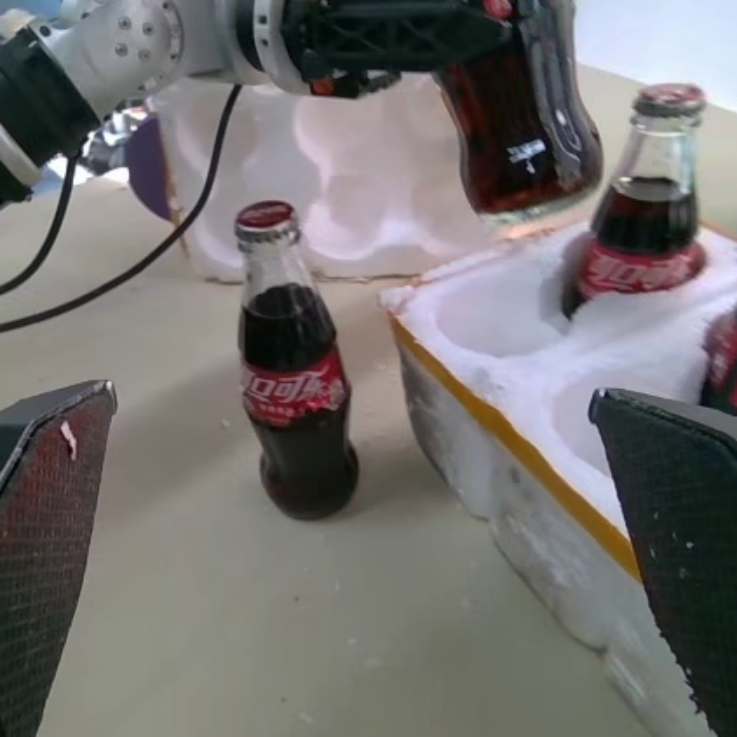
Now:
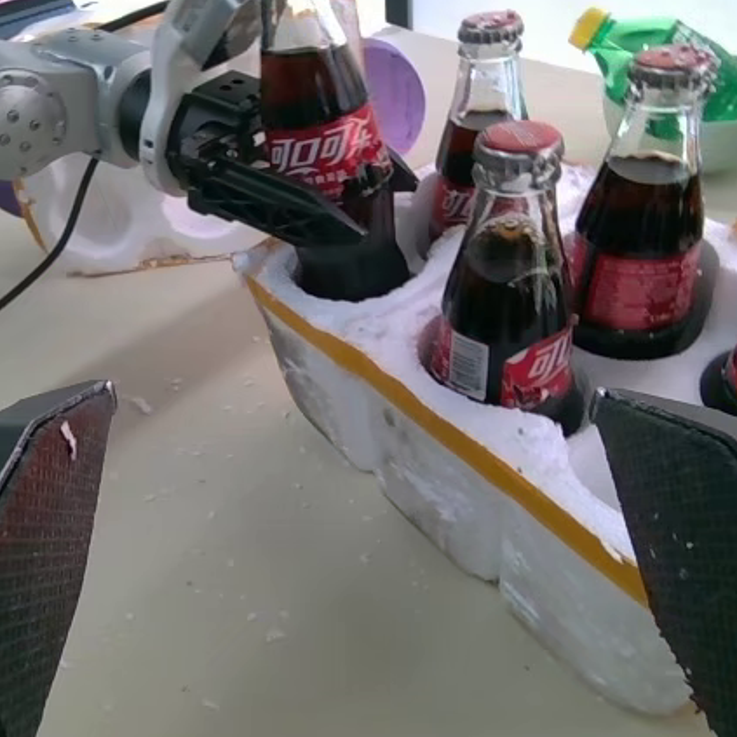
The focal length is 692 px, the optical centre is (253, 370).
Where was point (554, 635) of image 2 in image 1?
[660, 718]
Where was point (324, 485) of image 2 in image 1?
[435, 523]
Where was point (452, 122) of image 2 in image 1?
[613, 188]
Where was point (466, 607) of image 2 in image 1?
[566, 670]
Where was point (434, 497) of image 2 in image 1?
[550, 559]
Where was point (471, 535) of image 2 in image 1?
[584, 604]
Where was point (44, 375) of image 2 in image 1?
[174, 375]
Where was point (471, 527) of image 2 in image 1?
[585, 596]
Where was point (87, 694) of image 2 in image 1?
[192, 686]
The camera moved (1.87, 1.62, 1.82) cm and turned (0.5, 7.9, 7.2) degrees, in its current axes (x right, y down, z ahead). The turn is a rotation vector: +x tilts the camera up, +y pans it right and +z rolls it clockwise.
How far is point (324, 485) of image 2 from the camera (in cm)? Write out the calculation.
Same point in image 1: (435, 523)
Lens distortion: small
Corrected for the turn = (435, 523) rotated by (-0.5, -7.9, -7.2) degrees = (354, 507)
Parallax in x = 354 - 324 = 30 px
Pixels from centre = 354 - 253 = 101 px
Depth = (focal length × move right - pixels from centre × move ahead) / parallax = (692 × 1.87 - 101 × 1.82) / 30 = (1294.04 - 183.82) / 30 = 1110.22 / 30 = 37.0 cm
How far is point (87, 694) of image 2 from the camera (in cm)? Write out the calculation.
Same point in image 1: (192, 686)
Lens distortion: small
Corrected for the turn = (192, 686) rotated by (-0.5, -7.9, -7.2) degrees = (136, 710)
Parallax in x = 136 - 87 = 49 px
Pixels from centre = 136 - 253 = -117 px
Depth = (focal length × move right - pixels from centre × move ahead) / parallax = (692 × 1.87 - (-117) × 1.82) / 49 = (1294.04 - (-212.94)) / 49 = 1506.98 / 49 = 30.8 cm
